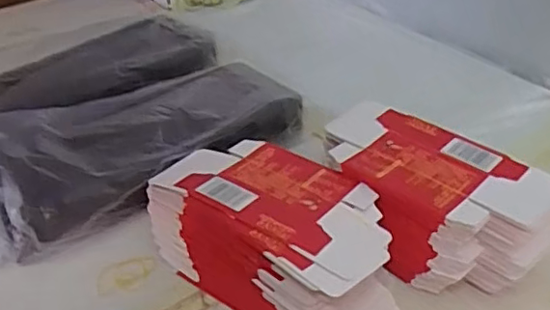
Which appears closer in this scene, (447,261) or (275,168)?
(447,261)

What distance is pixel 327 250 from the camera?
1.375 feet

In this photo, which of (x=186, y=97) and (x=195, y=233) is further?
(x=186, y=97)

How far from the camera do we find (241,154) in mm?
527

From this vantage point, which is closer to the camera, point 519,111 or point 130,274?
point 130,274

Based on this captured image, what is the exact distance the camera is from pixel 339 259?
411 mm

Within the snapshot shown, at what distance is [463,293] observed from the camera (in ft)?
1.515

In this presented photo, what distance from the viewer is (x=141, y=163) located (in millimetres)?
516

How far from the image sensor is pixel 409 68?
74.2cm

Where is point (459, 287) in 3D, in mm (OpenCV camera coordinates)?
(143, 103, 463)

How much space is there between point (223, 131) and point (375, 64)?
28.0 centimetres

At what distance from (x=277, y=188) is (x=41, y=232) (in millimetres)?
188

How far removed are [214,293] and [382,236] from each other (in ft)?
0.452

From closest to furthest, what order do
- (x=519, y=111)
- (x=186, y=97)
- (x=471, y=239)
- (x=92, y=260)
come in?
(x=471, y=239)
(x=92, y=260)
(x=186, y=97)
(x=519, y=111)

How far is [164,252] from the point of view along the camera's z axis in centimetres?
49.7

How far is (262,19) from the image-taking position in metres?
0.864

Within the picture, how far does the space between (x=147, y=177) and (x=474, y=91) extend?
41.0 centimetres

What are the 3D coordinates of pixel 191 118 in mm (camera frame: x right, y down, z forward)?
(-80, -35, 567)

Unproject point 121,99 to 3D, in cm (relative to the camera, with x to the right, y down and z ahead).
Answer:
(-14.9, -5.3, 57.5)

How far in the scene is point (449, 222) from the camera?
44.5cm

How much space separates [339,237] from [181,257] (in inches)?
5.44

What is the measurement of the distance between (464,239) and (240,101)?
262 millimetres

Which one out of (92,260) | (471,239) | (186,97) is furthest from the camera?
(186,97)
